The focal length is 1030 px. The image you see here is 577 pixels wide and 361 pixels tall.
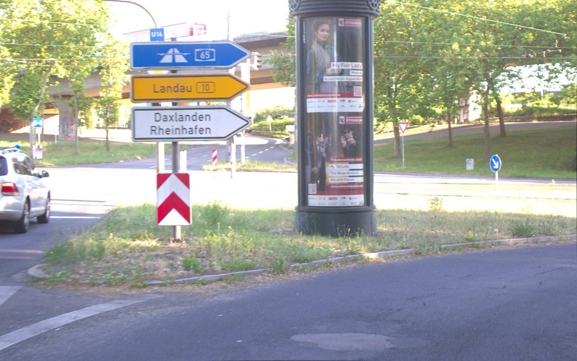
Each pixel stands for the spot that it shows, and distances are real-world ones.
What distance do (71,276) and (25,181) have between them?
6.87 m

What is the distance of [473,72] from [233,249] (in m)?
50.6

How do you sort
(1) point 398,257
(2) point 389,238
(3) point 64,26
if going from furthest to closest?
(3) point 64,26 → (2) point 389,238 → (1) point 398,257

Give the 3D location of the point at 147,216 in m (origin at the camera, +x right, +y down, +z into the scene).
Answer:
(-2.83, 0.80, 20.99)

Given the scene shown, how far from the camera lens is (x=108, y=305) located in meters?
10.6

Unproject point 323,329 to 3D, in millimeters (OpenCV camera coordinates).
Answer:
(349, 1431, 9728)

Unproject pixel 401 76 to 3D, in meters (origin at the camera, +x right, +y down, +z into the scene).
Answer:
(7.35, -6.35, 65.84)

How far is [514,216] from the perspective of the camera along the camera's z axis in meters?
24.4

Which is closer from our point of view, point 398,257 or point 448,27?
point 398,257

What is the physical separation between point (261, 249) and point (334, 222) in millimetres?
4289

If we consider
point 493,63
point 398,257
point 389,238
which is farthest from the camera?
point 493,63

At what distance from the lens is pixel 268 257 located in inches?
562

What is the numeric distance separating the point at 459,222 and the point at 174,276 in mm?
11654

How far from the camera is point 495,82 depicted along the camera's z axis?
62.2 meters

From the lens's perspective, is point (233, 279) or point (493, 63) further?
point (493, 63)

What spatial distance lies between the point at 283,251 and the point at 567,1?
201ft

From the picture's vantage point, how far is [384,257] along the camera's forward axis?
16077mm

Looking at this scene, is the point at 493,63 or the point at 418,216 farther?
the point at 493,63

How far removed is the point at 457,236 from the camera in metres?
19.4

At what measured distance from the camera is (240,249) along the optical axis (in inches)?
563

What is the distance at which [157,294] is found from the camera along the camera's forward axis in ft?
37.2

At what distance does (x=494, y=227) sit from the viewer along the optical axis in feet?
72.4

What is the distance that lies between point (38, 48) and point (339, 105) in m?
61.7
